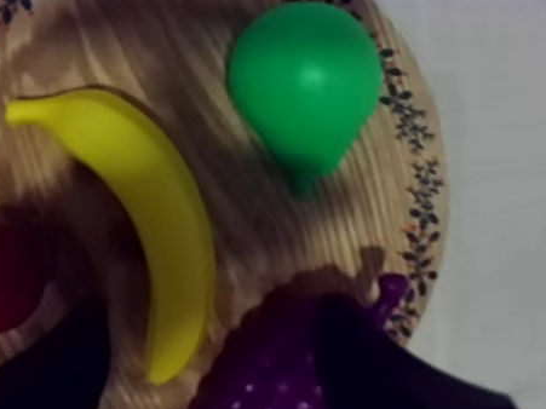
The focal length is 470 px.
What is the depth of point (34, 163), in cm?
20.4
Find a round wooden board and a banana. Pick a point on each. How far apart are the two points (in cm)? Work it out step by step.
Round wooden board: at (1, 50), depth: about 18.7 cm
Banana: at (111, 137), depth: about 18.3 cm
Gap across the image: about 7.4 cm
Depth gap = 18.7 - 18.3 = 0.4 cm
Distance = sqrt(gap across the image^2 + depth gap^2) = sqrt(7.4^2 + 0.4^2) = 7.4 cm
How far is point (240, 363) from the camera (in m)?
0.213
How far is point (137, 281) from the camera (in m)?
0.225
